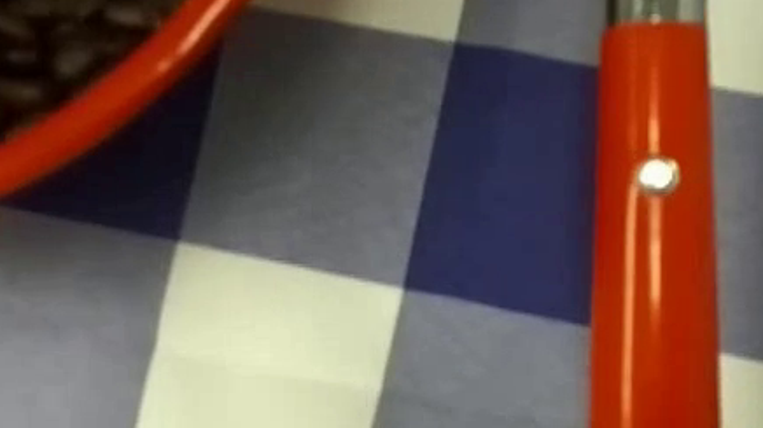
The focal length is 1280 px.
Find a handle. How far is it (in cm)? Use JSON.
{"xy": [653, 364], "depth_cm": 16.5}
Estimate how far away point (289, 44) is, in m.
0.22
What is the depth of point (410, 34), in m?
0.22
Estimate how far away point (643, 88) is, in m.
0.17
